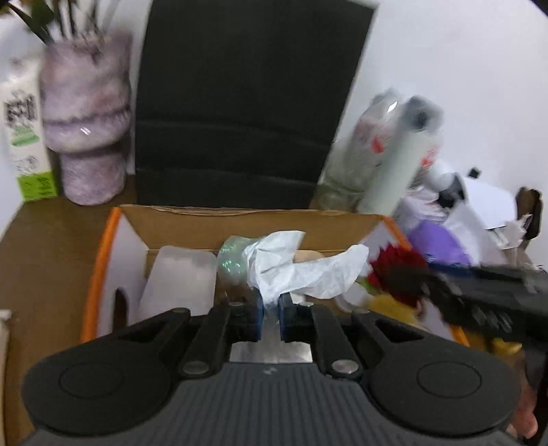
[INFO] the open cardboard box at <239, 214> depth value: 27 cm
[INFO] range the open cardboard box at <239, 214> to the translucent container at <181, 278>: 9 cm
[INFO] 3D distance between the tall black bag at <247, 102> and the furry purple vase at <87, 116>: 19 cm
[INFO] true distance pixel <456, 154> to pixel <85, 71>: 77 cm
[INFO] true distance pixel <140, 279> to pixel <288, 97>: 26 cm
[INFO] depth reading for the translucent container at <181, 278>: 22 cm
